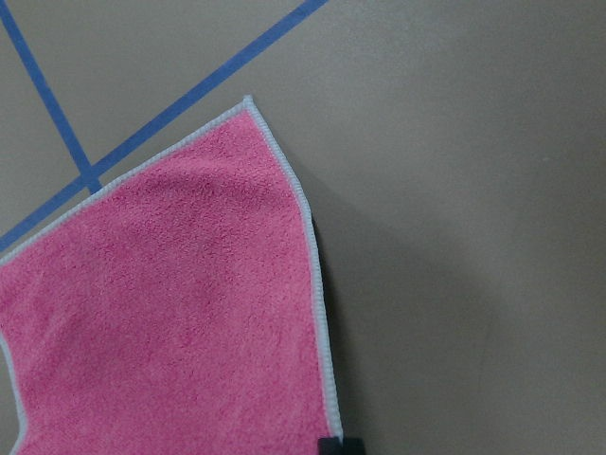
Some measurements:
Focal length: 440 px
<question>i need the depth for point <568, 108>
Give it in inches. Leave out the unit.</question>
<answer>9.6</answer>
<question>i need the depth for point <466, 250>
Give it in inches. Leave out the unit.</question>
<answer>9.8</answer>
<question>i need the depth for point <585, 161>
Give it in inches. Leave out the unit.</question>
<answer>9.4</answer>
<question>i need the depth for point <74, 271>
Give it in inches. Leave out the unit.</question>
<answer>12.1</answer>
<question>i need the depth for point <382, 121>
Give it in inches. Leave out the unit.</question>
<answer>10.6</answer>
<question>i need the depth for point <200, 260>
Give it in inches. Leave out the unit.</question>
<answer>11.2</answer>
